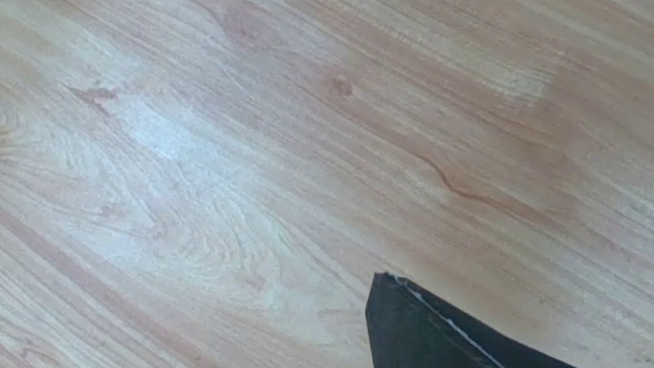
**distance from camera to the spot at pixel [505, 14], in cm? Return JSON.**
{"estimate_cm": 31.9}

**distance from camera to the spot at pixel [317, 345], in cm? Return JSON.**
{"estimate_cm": 34.1}

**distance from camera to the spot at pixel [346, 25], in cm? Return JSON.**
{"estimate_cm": 33.0}

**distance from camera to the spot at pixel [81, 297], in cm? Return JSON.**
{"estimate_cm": 35.9}

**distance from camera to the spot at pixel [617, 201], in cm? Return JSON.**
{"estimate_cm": 31.7}

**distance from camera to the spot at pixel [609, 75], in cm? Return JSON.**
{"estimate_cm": 31.5}

